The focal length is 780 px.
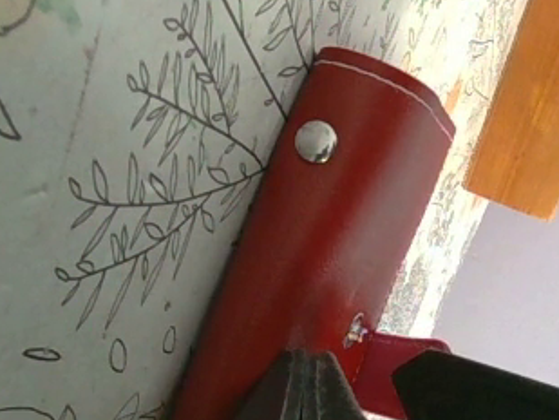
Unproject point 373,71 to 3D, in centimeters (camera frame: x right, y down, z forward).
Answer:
(1.5, -2.2, 12.6)

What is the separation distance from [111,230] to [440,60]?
0.158m

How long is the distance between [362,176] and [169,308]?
0.129 feet

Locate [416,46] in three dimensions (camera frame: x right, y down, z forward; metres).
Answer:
(0.034, -0.041, 0.196)

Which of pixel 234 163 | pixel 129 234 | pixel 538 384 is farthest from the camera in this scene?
pixel 538 384

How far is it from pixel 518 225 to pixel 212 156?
1.915 ft

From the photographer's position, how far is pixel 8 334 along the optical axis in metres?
0.080

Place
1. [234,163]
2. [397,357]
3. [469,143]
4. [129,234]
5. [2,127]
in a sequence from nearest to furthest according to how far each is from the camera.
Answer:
[2,127]
[129,234]
[234,163]
[397,357]
[469,143]

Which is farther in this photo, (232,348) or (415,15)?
(415,15)

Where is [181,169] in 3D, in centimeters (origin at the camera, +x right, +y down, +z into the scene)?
(-1.3, -0.5, 10.3)

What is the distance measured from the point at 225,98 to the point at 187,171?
0.011m

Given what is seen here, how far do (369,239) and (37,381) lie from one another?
0.070 metres

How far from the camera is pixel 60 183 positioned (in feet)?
0.260

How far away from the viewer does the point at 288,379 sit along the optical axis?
122 millimetres

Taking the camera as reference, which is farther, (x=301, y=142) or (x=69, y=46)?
(x=301, y=142)

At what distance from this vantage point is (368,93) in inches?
4.98

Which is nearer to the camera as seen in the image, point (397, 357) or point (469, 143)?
point (397, 357)

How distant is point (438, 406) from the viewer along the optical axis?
164 mm

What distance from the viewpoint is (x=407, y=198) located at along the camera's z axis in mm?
147

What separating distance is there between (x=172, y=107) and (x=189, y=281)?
0.111ft

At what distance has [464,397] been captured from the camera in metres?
0.161

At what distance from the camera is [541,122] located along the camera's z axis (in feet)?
1.223

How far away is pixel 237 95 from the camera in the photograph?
0.110m
